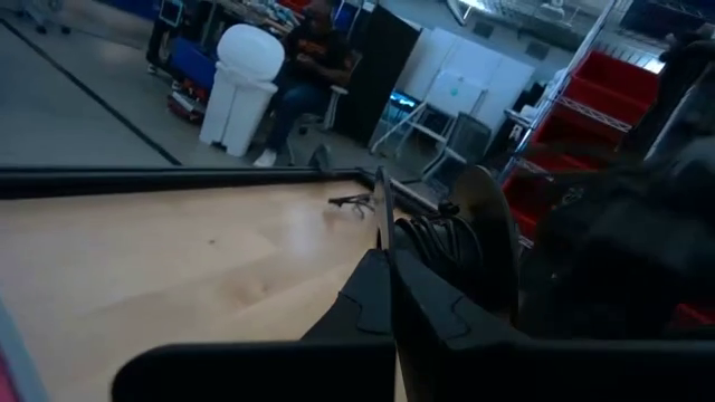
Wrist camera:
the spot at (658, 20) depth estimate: 156 centimeters
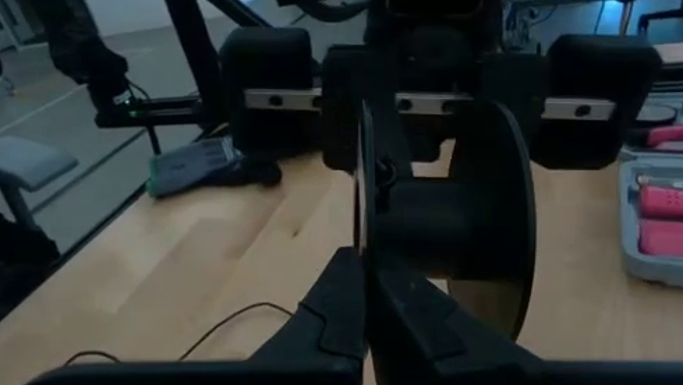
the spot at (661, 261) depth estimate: 29 centimeters
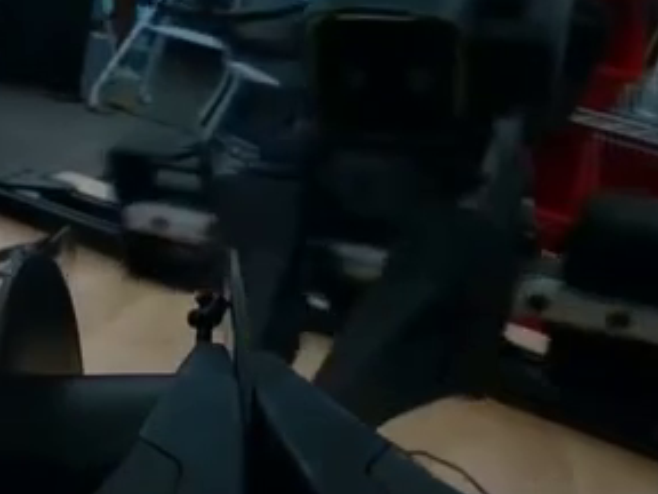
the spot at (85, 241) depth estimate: 59 centimeters
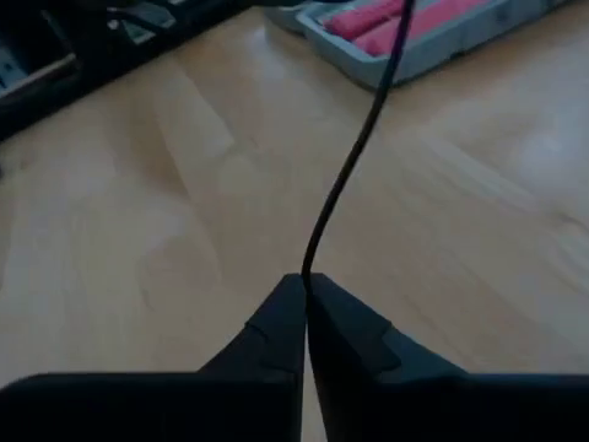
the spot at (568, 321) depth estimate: 13 centimeters
